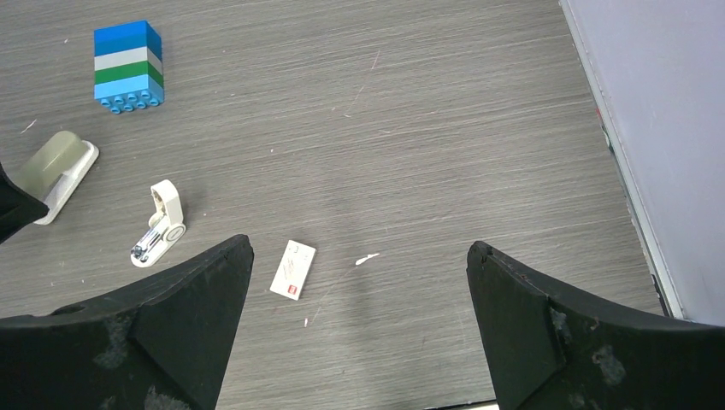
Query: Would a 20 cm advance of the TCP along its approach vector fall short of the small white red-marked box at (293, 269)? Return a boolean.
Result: False
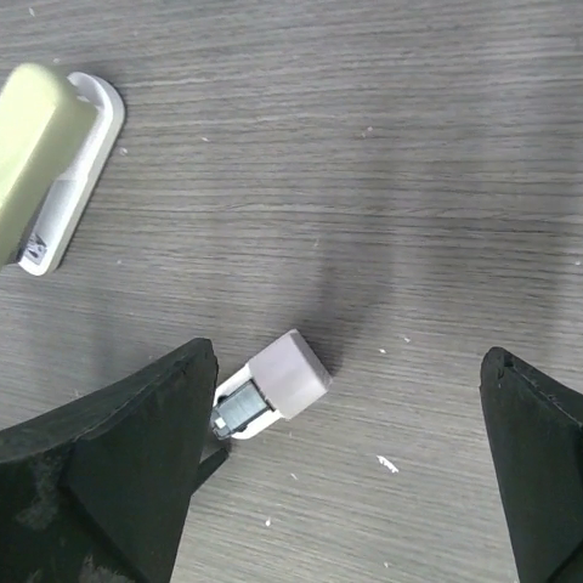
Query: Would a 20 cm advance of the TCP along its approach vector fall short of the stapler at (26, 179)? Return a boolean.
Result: False
